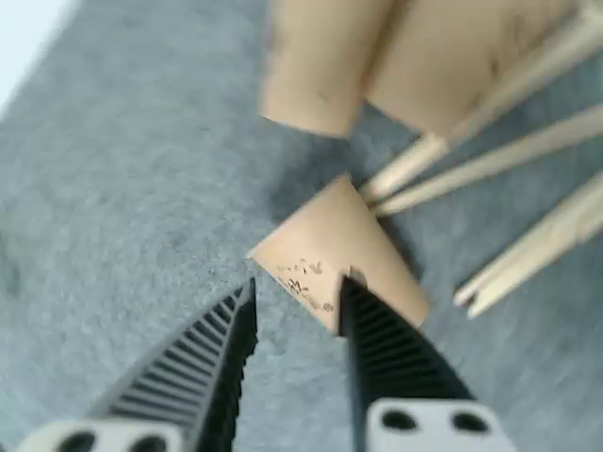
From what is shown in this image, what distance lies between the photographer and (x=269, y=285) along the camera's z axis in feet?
0.932

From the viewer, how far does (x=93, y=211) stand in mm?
321

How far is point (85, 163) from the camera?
319 mm

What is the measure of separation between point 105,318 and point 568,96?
1.103ft

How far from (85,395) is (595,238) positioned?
0.378 meters

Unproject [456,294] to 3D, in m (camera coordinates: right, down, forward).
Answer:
(0.098, 0.043, 0.255)

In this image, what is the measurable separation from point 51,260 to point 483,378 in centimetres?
32.0

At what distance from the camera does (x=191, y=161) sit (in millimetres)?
290

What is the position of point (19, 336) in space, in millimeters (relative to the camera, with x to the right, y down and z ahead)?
(-228, 97, 360)

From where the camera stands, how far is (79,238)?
0.328 metres

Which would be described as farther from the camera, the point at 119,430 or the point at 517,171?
the point at 517,171

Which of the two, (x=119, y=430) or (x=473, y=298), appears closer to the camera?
(x=119, y=430)

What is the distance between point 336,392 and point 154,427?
0.744 ft

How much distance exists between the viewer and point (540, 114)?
22.8 centimetres

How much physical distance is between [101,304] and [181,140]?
0.143 metres

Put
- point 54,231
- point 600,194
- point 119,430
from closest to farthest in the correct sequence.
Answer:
1. point 119,430
2. point 600,194
3. point 54,231

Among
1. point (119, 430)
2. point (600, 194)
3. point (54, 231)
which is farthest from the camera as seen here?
point (54, 231)

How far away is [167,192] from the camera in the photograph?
299mm

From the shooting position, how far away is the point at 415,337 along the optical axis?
10.2 centimetres

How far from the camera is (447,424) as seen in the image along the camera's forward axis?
7.2 centimetres

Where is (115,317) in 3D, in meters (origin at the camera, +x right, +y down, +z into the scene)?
(-0.134, 0.074, 0.327)

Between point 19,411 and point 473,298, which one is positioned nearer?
point 473,298

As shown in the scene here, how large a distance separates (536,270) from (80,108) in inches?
12.55
